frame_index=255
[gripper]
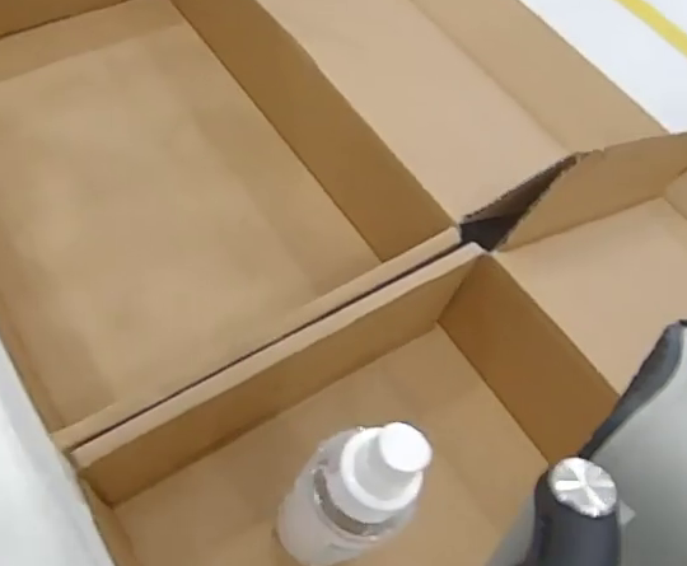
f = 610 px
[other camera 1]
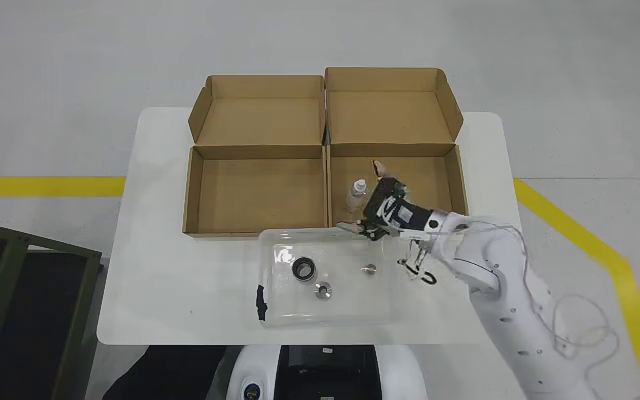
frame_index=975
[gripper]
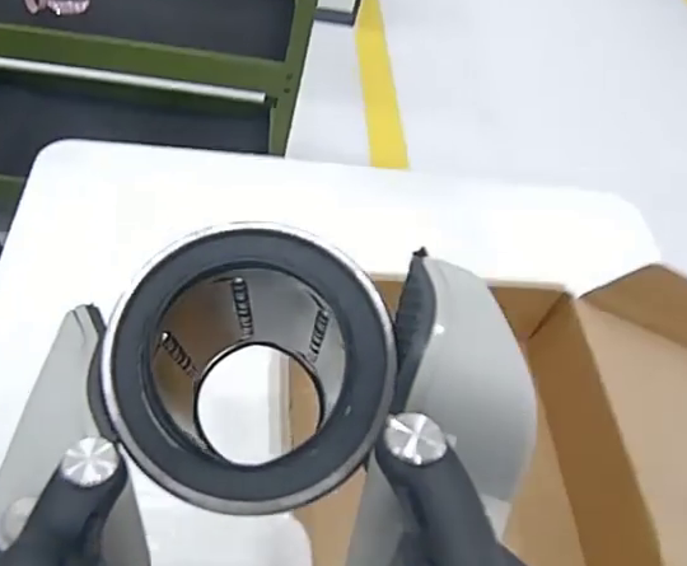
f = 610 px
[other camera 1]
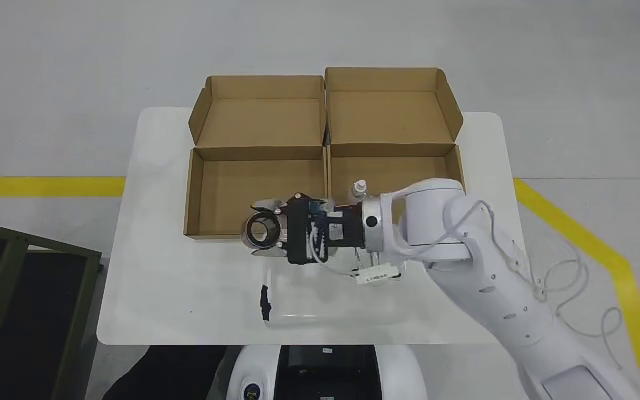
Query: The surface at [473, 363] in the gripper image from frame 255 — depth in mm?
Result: 338 millimetres.
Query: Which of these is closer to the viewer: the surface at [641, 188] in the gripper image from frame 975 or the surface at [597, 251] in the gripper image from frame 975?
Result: The surface at [597, 251] in the gripper image from frame 975.
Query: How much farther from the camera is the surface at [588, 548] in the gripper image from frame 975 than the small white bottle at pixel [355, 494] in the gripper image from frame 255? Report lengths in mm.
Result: 219 millimetres.
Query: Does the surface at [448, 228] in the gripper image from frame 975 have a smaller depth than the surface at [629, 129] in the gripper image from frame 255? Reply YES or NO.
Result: NO.
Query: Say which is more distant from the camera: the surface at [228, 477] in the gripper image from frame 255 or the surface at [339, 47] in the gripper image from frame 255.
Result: The surface at [339, 47] in the gripper image from frame 255.
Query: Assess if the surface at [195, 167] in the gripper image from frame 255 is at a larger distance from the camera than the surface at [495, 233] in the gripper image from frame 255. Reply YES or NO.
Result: YES.
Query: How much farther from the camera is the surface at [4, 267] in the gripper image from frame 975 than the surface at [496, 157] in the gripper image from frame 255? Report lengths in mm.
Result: 68 millimetres.
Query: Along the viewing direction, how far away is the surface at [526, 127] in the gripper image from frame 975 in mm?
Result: 1637 millimetres.
